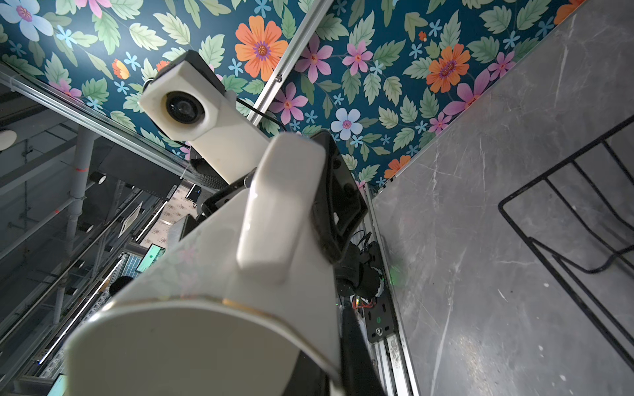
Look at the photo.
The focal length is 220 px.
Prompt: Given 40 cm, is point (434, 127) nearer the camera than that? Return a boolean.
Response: False

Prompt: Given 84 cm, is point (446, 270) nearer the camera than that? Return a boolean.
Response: True

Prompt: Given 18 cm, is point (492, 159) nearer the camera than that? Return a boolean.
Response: False

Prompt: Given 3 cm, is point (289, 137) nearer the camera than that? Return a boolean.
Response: False

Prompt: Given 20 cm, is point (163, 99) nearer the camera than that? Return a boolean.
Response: True

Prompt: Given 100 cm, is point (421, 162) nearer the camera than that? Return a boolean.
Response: True

